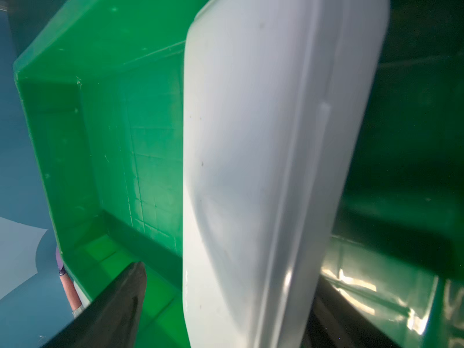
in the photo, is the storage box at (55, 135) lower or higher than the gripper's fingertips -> higher
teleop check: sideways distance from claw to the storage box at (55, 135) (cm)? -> 20 left
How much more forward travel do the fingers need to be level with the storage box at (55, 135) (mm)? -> 169
